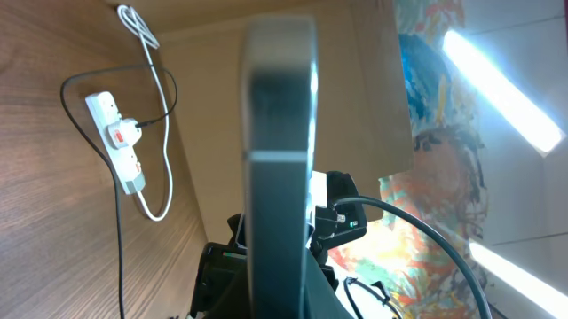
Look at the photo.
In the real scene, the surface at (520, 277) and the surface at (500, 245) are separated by twenty-eight centimetres, point to point.
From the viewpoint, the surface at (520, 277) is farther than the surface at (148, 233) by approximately one hundred seventy-five centimetres.
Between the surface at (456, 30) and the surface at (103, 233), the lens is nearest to the surface at (103, 233).
